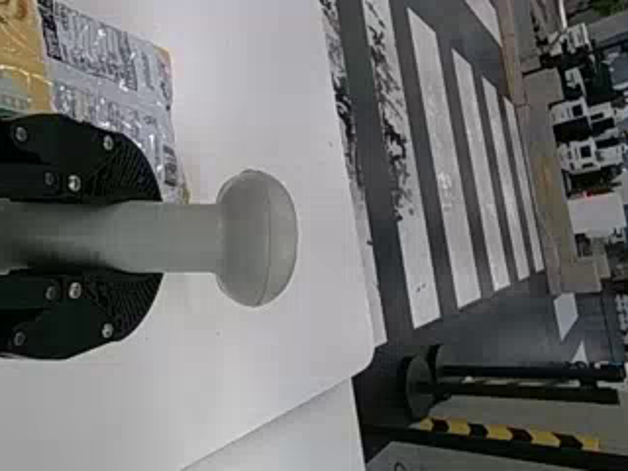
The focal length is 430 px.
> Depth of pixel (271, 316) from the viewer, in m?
0.47 metres
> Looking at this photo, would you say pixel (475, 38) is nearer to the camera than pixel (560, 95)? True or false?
true
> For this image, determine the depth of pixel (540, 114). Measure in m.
6.91 metres
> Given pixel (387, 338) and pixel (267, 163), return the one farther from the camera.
pixel (387, 338)
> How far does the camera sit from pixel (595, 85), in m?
8.42 metres
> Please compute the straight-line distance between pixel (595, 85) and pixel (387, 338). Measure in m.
8.72 metres
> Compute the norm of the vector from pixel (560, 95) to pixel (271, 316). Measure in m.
6.79 metres
